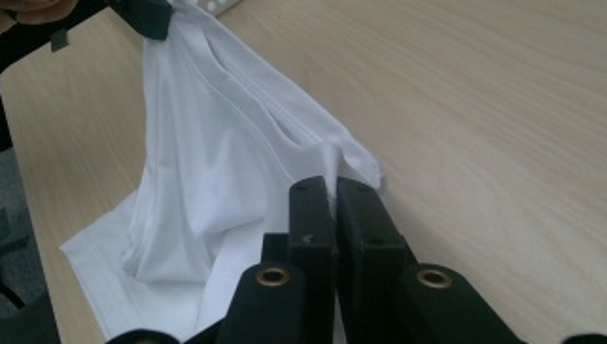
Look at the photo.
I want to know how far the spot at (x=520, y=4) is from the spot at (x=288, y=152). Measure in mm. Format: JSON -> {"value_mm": 267}
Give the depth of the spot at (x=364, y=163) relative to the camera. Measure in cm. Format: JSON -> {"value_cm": 14.2}
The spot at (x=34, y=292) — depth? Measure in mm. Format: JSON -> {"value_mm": 1109}
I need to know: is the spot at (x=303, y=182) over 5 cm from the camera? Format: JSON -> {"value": true}
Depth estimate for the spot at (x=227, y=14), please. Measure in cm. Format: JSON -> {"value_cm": 42.3}
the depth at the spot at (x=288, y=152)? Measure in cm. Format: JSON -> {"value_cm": 15.7}
